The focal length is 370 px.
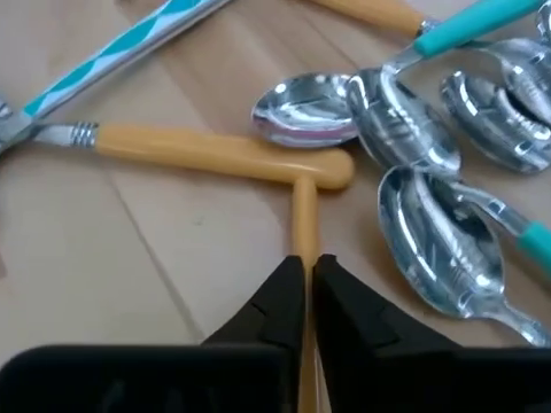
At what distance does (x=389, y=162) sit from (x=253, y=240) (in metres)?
0.060

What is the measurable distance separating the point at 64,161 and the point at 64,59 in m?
0.056

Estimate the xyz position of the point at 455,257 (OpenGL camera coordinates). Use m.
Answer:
(0.060, -0.017, -0.124)

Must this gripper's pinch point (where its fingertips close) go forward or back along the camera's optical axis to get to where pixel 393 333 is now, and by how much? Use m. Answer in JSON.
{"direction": "back", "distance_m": 0.047}

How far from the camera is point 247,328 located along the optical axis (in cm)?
6.4

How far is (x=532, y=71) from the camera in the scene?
0.164m

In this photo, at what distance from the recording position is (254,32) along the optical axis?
18.4 centimetres

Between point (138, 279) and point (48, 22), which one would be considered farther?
point (48, 22)

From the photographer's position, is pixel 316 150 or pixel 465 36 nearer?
pixel 316 150

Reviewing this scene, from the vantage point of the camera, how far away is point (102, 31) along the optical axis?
174mm

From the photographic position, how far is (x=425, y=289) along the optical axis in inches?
4.87

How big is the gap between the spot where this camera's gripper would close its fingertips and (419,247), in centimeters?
4.2

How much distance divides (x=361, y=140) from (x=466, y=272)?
0.061 meters

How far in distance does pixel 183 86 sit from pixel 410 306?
0.426ft

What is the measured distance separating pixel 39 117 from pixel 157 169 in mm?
52

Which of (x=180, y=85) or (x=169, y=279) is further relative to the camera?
(x=180, y=85)

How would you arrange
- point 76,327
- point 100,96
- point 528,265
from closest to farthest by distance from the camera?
1. point 76,327
2. point 528,265
3. point 100,96

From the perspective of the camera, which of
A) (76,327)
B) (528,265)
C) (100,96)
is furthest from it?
(100,96)

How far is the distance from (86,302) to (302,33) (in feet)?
0.506

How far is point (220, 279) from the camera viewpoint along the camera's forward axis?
0.412 feet

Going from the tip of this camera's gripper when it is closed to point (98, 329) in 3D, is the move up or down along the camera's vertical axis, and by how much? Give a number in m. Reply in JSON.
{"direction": "down", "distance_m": 0.021}

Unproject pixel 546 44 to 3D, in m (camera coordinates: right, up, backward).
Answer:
(0.126, 0.076, -0.173)

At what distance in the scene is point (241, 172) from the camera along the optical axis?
0.140 m

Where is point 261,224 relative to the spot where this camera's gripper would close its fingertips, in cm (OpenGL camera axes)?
(-1.4, 1.2, -2.6)

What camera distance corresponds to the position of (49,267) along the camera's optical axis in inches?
4.90

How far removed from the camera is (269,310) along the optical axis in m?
0.071

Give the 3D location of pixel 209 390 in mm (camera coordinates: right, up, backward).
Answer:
(-6, -17, -34)
